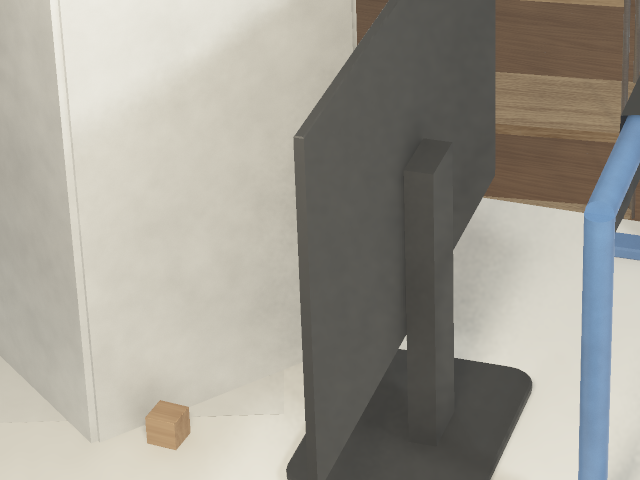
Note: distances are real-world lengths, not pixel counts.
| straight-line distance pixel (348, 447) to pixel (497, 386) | 0.5 feet |
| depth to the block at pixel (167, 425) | 7.6 feet |
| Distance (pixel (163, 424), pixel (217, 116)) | 0.9 feet |
